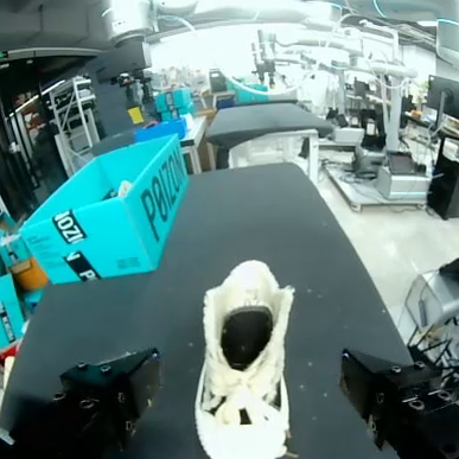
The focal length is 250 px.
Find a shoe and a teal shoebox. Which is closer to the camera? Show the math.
Shoe: pixel (240, 402), depth ~ 19.4 cm
Teal shoebox: pixel (103, 227), depth ~ 36.2 cm
Comparison: 19.4 < 36.2
Closer: shoe
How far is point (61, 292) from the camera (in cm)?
42.7
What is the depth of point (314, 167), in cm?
137.3
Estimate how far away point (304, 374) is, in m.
0.280
